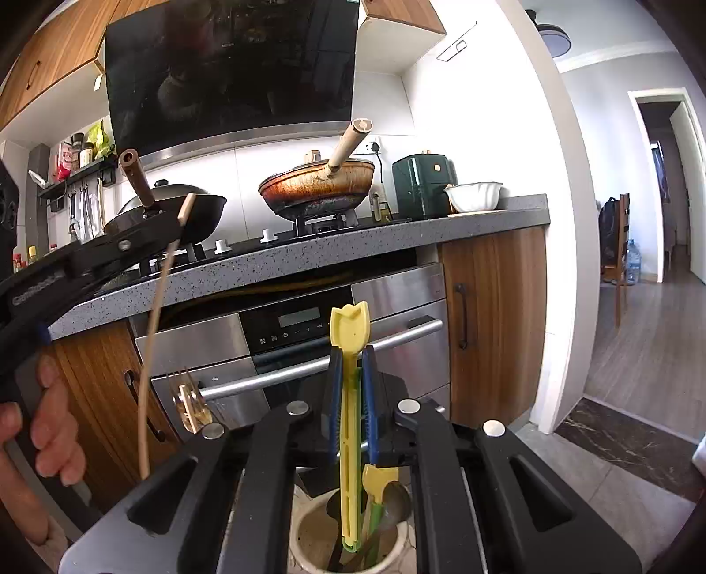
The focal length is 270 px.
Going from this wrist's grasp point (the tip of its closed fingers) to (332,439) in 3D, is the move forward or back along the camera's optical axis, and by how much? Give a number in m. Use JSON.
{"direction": "back", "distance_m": 0.059}

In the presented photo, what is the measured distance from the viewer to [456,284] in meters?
0.542

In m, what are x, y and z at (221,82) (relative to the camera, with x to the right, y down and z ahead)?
(-0.416, -0.674, 0.619)

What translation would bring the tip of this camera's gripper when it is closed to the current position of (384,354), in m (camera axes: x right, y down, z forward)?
(0.066, 0.086, 0.373)

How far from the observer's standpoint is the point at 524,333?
2.199 feet

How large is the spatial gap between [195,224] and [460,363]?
706mm

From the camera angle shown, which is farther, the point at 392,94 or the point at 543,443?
the point at 392,94

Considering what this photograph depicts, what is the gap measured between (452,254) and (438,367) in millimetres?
246

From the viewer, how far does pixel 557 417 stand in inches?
27.33

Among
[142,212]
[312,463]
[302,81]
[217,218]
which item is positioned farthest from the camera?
[302,81]

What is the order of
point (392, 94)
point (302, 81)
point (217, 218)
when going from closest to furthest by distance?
point (217, 218), point (302, 81), point (392, 94)

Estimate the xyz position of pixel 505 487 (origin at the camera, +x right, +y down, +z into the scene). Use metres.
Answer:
(0.037, 0.046, 0.043)

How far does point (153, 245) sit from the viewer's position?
0.117 meters

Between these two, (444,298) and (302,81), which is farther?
(302,81)

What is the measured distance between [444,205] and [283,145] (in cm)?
64.3

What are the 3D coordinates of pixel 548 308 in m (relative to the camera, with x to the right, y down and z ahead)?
(0.633, 0.061, 0.695)

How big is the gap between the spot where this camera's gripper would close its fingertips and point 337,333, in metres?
0.017

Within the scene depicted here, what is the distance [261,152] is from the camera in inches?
34.62

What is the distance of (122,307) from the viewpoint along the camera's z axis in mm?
308

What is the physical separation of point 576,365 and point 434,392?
2.003ft

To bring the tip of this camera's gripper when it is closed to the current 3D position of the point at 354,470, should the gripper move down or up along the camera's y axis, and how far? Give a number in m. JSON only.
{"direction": "down", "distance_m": 0.036}

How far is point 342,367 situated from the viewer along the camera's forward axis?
0.369 ft

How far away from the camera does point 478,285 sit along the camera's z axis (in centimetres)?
56.6

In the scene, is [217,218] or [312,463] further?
[217,218]

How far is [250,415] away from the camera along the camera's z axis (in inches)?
16.96

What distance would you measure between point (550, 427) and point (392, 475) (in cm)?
97.9

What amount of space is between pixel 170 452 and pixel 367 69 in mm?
1509
